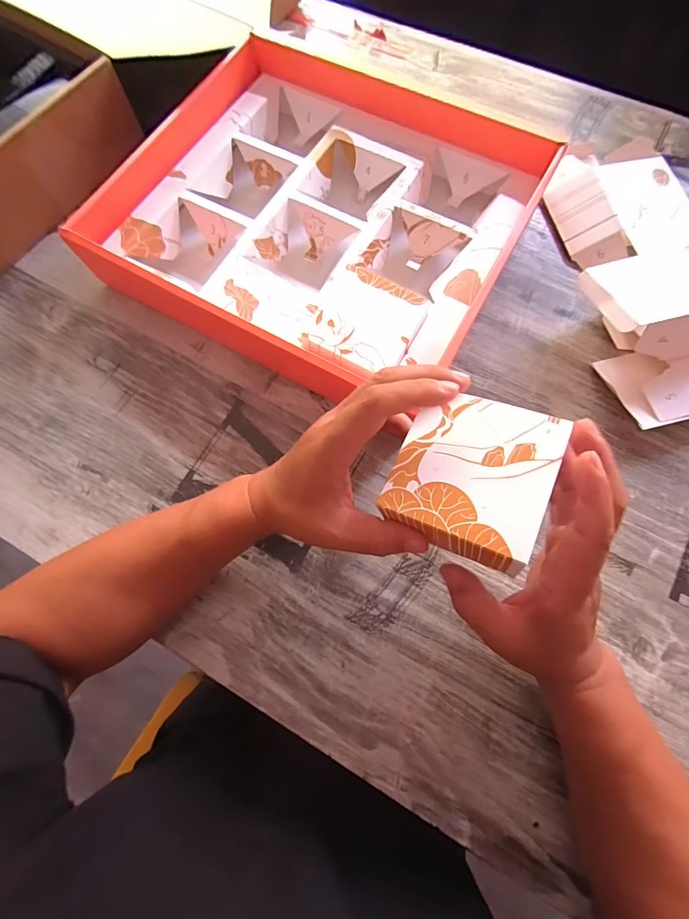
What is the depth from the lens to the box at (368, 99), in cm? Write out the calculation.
Edges: (136, 149), (474, 322)
Physical size parallel to the image plane ≈ 39.3 cm
Apparent size = √((474 - 136)² + (322 - 149)²) = 380 px
Focal length ≈ 390 px
Depth = focal length × physical size / apparent size = 390 × 39.3 / 380 = 40.3 cm
